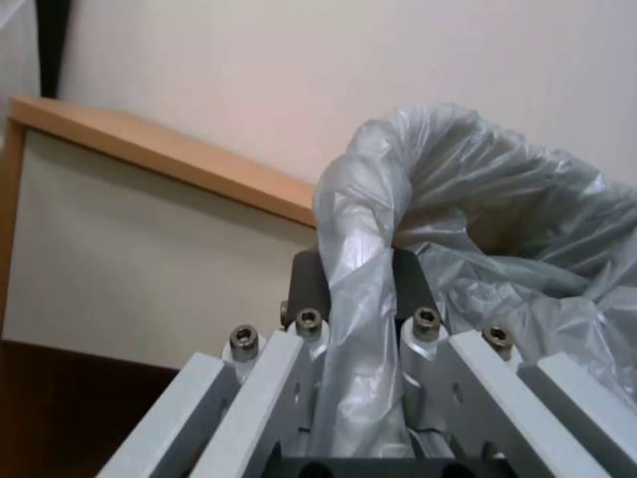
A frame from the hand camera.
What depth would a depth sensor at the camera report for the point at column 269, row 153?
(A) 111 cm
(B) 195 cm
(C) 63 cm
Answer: (C)
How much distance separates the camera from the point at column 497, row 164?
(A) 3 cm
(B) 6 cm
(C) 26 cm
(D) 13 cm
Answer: (D)
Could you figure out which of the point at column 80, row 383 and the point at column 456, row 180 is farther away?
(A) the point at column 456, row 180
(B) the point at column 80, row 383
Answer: (B)
